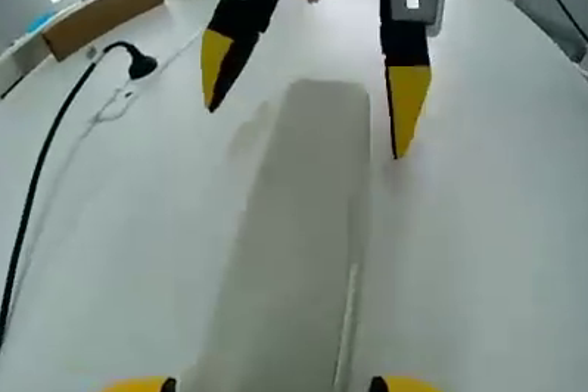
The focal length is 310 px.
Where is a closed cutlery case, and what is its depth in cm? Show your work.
Position in the image: (282, 308)
Opposite edges: (219, 286), (355, 302)
Size in the image = √((355 − 219)² + (302 − 286)²) = 137 px
Real size ≈ 6.7 cm
Distance = focal length × real size ÷ size in the image = 310 × 6.7 ÷ 137 = 15.2 cm
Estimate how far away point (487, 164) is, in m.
0.173
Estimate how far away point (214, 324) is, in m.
0.142
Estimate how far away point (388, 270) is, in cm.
14.5
